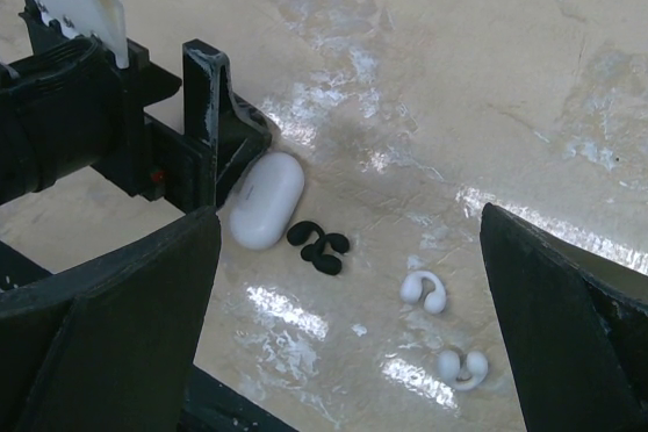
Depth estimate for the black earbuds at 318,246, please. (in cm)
About 29.4 cm.
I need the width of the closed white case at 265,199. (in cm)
About 4.0 cm.
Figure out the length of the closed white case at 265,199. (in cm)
About 6.6 cm.
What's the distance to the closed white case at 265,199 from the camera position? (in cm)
About 29.8 cm.
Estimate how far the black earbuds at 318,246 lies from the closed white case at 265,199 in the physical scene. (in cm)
About 4.6 cm.
